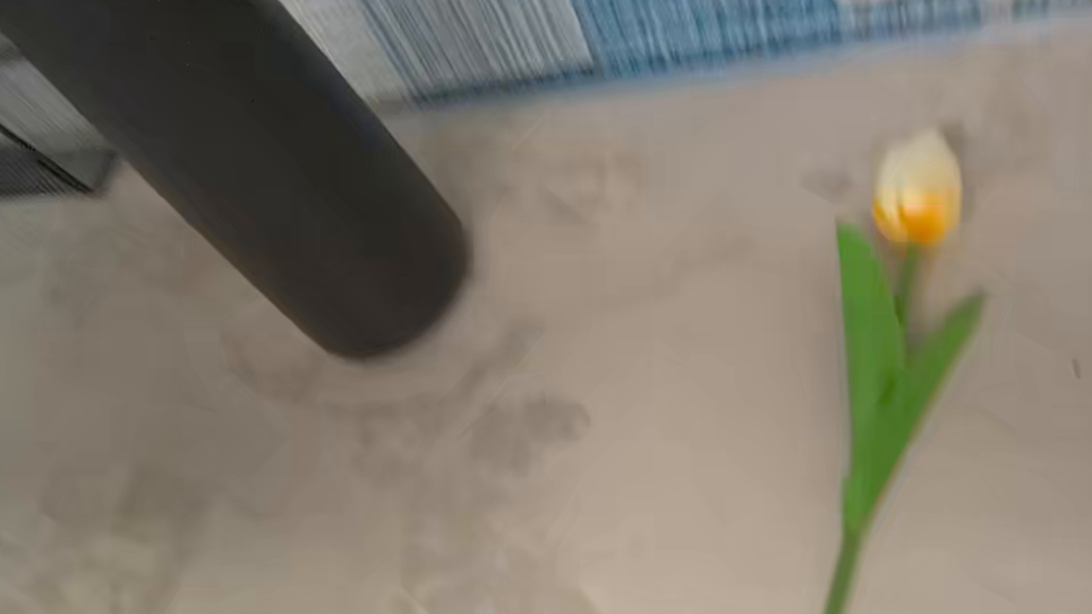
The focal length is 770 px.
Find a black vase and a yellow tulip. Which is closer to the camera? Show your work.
Black vase: pixel (137, 14), depth: about 25.2 cm
Yellow tulip: pixel (923, 184), depth: about 30.3 cm
Comparison: 25.2 < 30.3
Closer: black vase
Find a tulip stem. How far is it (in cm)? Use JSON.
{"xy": [855, 533], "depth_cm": 28.9}
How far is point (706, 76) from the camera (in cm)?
41.8
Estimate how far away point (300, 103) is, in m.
0.302
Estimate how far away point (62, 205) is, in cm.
58.7
